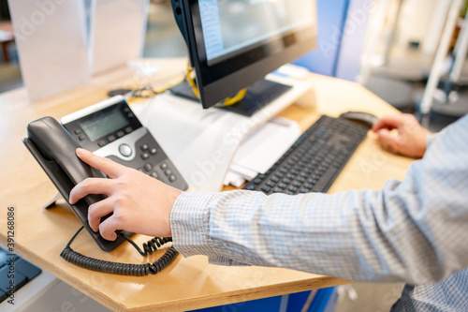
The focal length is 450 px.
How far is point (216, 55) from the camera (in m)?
0.652
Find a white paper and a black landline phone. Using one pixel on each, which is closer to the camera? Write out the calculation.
White paper: pixel (262, 149), depth ≈ 73.8 cm
Black landline phone: pixel (110, 143), depth ≈ 59.1 cm
Compare the depths: 59.1 < 73.8
Answer: black landline phone
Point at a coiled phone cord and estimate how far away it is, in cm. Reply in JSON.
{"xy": [124, 266], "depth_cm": 51.6}
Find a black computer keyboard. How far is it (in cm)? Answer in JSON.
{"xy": [313, 158], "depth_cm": 71.7}
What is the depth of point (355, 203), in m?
0.478
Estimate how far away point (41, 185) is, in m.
0.634
